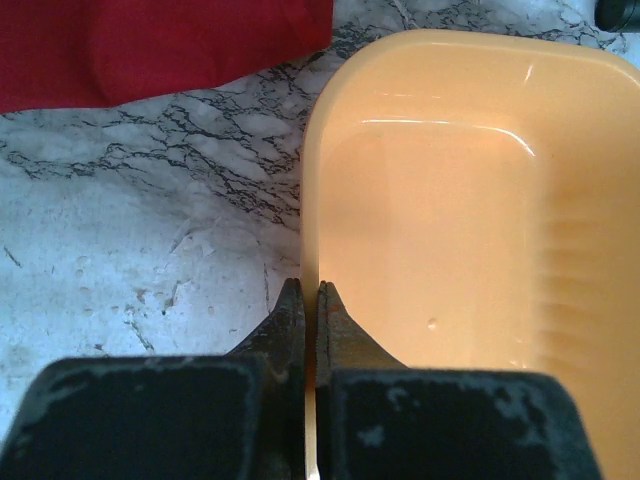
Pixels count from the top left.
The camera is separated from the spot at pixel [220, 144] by 18.7 centimetres.
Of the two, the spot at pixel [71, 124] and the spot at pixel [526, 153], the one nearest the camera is the spot at pixel [71, 124].
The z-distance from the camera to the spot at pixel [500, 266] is 21.2 centimetres.
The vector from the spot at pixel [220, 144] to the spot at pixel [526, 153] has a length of 16.1 centimetres.
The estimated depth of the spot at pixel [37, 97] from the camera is 14.6 centimetres.
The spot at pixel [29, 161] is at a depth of 17.1 centimetres.
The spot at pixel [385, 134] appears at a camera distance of 19.5 centimetres.
